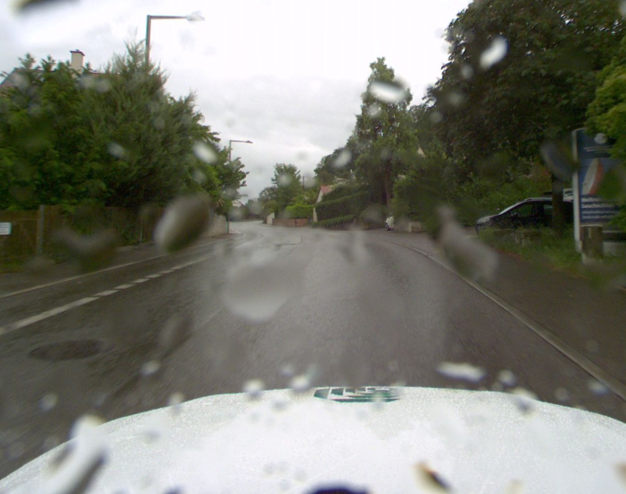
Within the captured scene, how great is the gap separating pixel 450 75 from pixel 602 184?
207 inches

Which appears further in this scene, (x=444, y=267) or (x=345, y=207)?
(x=345, y=207)

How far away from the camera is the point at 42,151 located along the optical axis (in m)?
12.8

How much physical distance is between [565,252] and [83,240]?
11.5 m

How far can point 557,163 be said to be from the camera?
15353 millimetres

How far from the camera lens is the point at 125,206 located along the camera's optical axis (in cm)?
1646

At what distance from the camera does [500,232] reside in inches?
615

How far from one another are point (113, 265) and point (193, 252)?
438 cm

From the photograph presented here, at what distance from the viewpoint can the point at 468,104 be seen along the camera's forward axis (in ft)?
52.6

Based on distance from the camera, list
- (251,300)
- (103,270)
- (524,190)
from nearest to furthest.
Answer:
(251,300)
(103,270)
(524,190)

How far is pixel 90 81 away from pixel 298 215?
64231 mm

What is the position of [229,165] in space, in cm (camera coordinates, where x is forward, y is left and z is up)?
(3752, 599, 595)

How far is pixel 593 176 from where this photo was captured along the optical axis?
11.0 meters

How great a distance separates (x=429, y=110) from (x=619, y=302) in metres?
12.1

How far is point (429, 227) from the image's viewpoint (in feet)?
98.0

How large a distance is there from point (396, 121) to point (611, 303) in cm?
4243

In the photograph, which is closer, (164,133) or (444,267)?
(444,267)

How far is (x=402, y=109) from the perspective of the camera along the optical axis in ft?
157

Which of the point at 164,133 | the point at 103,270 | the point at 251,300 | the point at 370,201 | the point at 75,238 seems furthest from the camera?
the point at 370,201

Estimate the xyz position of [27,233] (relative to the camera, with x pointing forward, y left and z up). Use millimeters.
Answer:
(11876, 6261, 344)

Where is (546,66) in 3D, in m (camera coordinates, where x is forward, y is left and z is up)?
(10.97, -5.33, 4.04)

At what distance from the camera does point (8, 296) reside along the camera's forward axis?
8437mm

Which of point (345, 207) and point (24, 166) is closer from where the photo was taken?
point (24, 166)
